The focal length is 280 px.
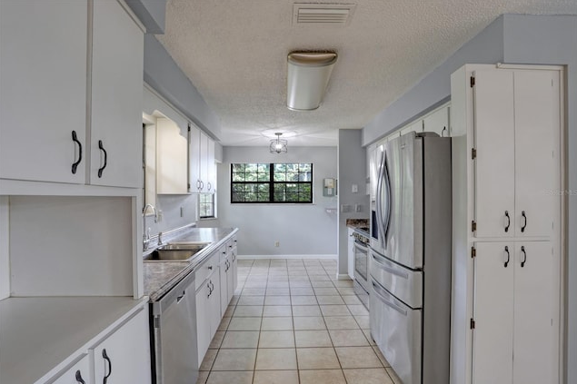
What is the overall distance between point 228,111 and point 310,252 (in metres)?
3.80

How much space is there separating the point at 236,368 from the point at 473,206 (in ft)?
7.07

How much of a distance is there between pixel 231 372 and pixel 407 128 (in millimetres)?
2987

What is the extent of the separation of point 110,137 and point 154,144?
1856mm

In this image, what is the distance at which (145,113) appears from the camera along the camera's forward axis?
6.68 ft

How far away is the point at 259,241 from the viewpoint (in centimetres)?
616

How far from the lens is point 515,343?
5.56 ft

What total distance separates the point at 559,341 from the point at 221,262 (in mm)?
2679

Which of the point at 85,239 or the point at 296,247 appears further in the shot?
the point at 296,247

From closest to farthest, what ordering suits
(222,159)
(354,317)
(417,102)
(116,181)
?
1. (116,181)
2. (417,102)
3. (354,317)
4. (222,159)

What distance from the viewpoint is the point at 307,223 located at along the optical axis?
618 centimetres

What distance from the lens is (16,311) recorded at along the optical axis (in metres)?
1.14

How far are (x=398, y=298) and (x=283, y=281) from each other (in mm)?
2719

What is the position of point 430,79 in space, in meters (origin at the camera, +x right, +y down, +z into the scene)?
(1.22, -0.97, 2.40)

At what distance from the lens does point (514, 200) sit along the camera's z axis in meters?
1.69

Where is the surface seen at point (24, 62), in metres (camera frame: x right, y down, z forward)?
(-0.72, -0.35, 0.75)

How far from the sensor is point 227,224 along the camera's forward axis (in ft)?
20.0

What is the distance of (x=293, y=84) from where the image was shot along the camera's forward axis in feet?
7.76

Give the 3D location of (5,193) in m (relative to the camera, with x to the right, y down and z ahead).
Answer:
(-0.71, 0.00, 0.69)

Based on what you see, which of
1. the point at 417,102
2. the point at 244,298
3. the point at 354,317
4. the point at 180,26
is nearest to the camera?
the point at 180,26

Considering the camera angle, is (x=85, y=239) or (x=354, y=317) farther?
(x=354, y=317)

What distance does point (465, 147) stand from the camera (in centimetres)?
171

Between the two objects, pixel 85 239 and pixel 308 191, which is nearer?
pixel 85 239
